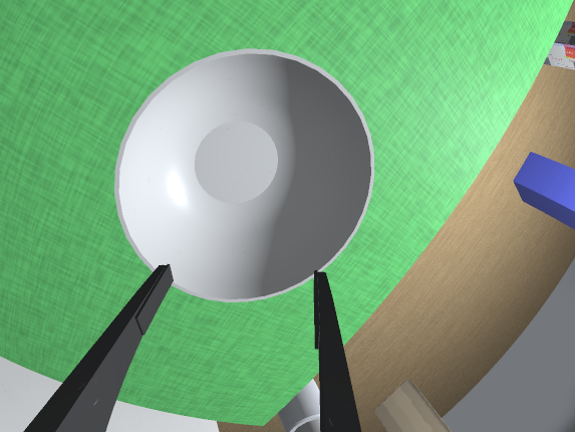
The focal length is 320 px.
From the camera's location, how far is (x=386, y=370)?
2.173 meters

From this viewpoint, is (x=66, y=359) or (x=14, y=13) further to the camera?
(x=66, y=359)

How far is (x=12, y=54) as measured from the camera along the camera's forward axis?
16.2 centimetres

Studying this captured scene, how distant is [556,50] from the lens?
0.892 m

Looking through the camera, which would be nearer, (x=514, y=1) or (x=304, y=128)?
(x=304, y=128)

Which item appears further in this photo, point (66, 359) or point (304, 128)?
point (66, 359)

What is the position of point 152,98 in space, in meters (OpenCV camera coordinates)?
(-0.076, -0.065, 0.158)

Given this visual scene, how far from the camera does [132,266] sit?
272mm

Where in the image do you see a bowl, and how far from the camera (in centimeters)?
(244, 175), 26.8 centimeters

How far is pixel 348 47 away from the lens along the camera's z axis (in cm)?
25.0

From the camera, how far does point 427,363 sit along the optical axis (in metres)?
2.391

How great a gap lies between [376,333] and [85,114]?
2017 millimetres

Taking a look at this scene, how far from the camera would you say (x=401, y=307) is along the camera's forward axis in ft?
6.125

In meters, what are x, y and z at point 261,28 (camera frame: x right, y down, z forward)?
(-0.022, -0.149, 0.223)

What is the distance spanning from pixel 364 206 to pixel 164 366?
0.296 metres

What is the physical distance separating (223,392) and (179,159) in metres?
0.321

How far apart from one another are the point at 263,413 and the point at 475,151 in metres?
0.493

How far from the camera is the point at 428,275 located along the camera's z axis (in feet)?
5.983
